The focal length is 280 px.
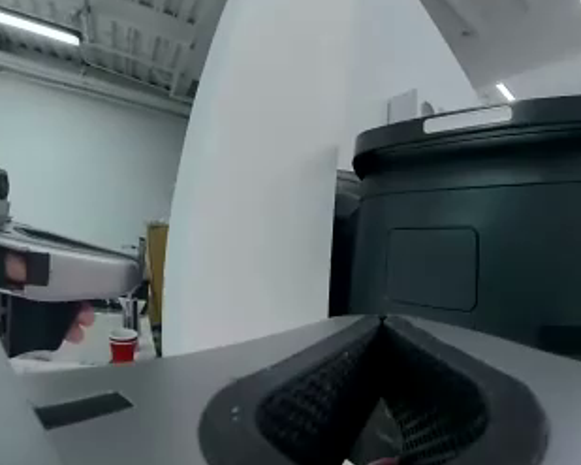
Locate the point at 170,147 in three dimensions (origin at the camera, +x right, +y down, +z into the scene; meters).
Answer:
(-1.676, -1.083, 3.846)

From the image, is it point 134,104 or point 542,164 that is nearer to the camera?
point 542,164

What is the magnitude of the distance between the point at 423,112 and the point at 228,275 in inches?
75.66

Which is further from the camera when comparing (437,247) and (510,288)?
(437,247)

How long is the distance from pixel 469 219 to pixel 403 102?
5.865 ft

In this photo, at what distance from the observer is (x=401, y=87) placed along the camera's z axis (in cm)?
195.1

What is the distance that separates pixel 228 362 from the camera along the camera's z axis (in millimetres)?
86

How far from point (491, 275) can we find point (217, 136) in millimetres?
441

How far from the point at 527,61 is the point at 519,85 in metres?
0.587

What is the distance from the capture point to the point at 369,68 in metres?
1.786

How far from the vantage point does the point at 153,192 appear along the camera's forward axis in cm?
377.2

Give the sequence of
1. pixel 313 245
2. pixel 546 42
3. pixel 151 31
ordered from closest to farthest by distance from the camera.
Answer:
pixel 313 245
pixel 151 31
pixel 546 42

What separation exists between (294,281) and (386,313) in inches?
6.48

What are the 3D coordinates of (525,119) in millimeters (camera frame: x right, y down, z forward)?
(296, -140, 261)

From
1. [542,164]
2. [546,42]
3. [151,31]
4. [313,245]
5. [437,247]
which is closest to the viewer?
[542,164]

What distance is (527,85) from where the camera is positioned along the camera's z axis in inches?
160.03

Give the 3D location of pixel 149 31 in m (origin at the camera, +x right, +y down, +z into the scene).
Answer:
(-1.447, -1.763, 2.289)

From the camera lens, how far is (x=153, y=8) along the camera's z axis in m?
2.199

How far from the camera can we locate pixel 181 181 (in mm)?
512

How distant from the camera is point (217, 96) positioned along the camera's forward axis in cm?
39.6

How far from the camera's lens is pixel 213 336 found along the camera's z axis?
41.1cm

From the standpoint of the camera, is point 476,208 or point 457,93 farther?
point 457,93

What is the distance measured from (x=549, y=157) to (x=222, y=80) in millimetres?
498
